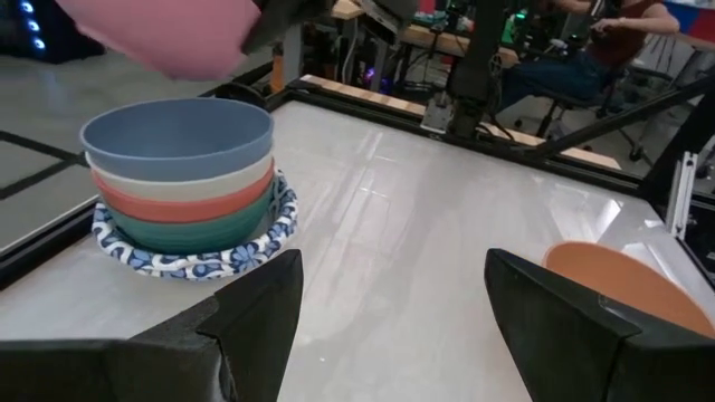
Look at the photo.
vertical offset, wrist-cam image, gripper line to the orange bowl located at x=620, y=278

down 157 millimetres

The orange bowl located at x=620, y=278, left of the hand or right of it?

right

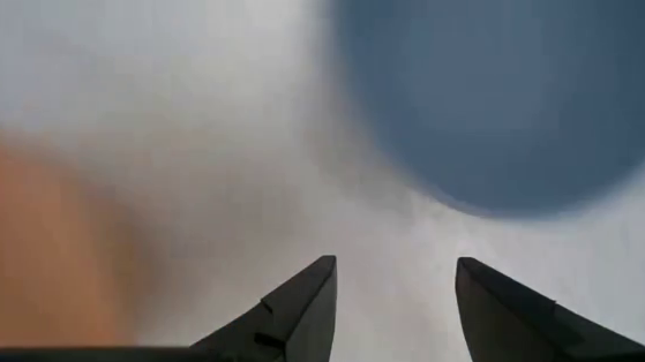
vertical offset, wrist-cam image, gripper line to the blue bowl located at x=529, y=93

up 45 millimetres

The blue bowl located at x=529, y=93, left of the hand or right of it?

right

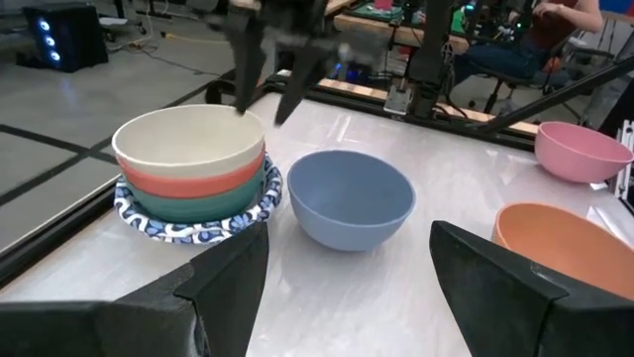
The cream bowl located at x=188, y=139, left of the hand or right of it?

left

